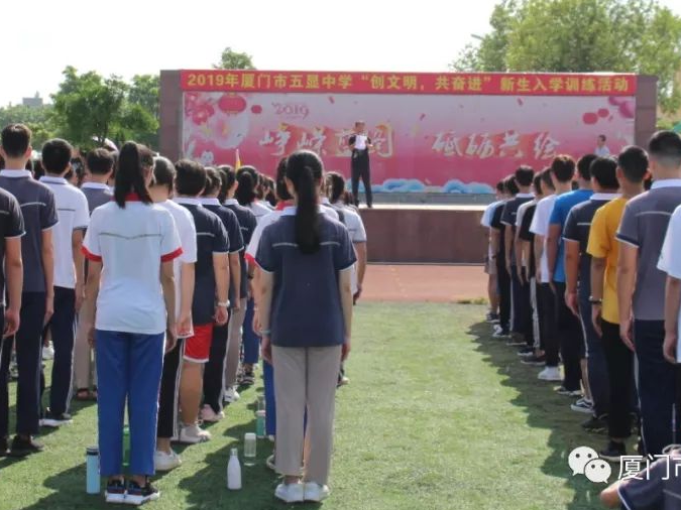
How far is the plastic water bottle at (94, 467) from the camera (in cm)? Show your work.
Endpoints: (92, 445), (93, 494)
Physical size ~ 27.5 cm
Size in the image = sqrt((93 - 92)**2 + (494 - 445)**2) = 49 px
Focal length ~ 1080 px
Distance = focal length * physical size / size in the image = 1080 * 27.5 / 49 = 606.1 cm
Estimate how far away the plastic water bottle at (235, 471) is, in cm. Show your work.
Endpoints: (234, 447), (234, 490)
Physical size ~ 24.6 cm
Size in the image = 490 - 447 = 43 px
Distance = focal length * physical size / size in the image = 1080 * 24.6 / 43 = 617.9 cm
